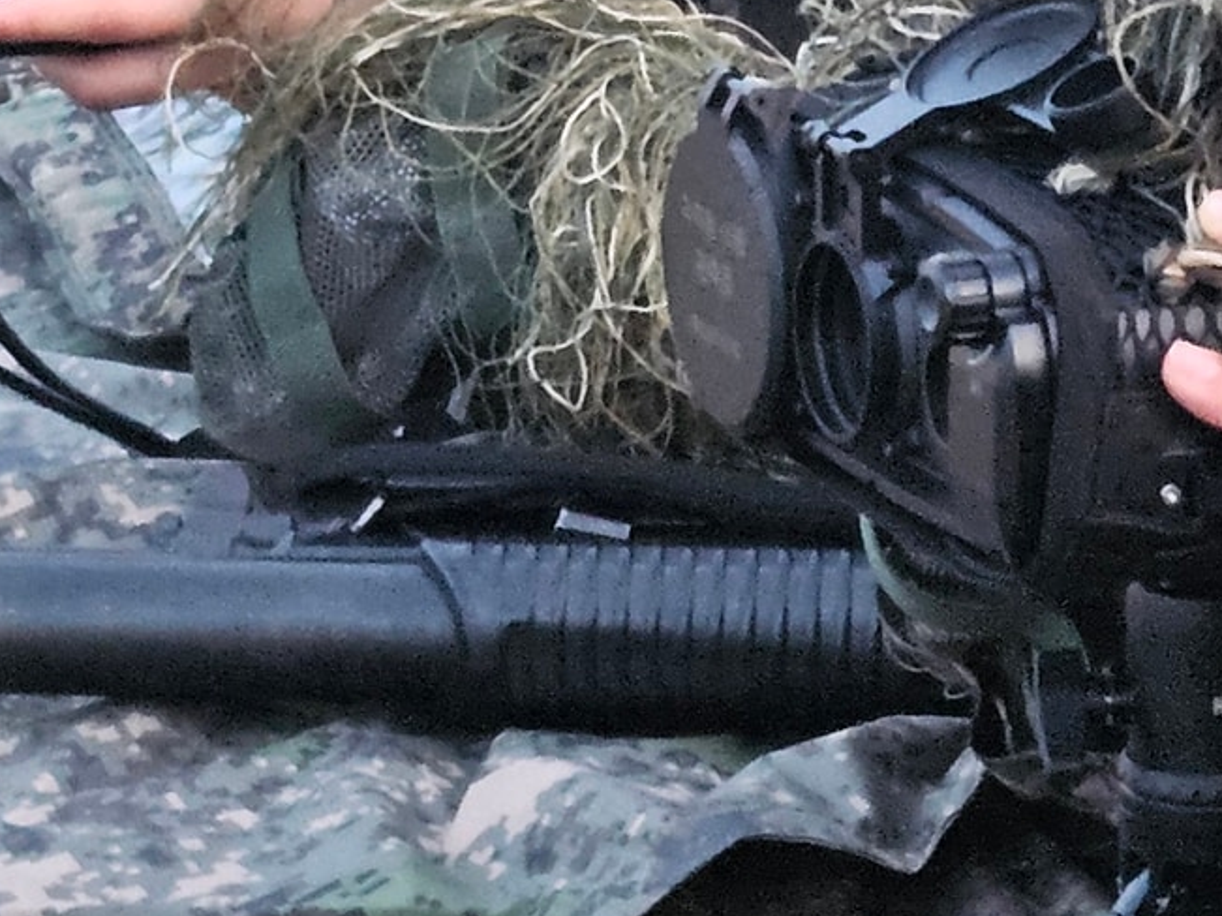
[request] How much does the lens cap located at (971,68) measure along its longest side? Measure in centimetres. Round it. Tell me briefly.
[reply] Somewhere around 8 cm.
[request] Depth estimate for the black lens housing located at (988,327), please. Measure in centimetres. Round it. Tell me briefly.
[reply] It's about 125 cm away.
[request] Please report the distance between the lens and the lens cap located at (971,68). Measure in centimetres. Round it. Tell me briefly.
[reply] It's about 132 cm away.
